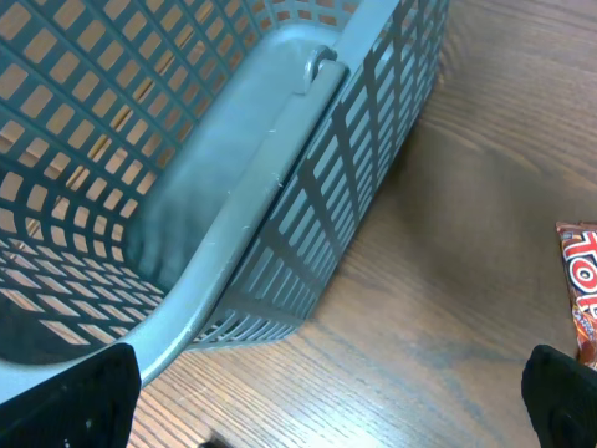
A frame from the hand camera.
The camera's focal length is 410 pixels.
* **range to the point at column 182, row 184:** 46.7 centimetres.
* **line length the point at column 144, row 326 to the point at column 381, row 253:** 29.8 centimetres.
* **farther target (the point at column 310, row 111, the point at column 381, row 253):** The point at column 381, row 253.
